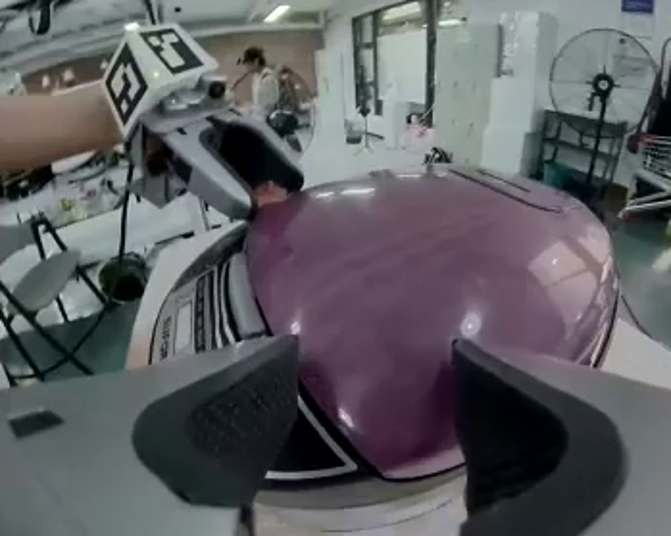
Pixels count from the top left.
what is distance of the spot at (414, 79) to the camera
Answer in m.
~3.993 m
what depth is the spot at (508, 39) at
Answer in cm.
~195.9 cm
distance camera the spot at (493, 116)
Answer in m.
~2.441 m
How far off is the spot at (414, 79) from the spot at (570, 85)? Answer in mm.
~2736 mm
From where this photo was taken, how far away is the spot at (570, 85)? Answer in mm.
~1867 mm
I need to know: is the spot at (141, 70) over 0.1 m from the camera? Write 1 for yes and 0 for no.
1
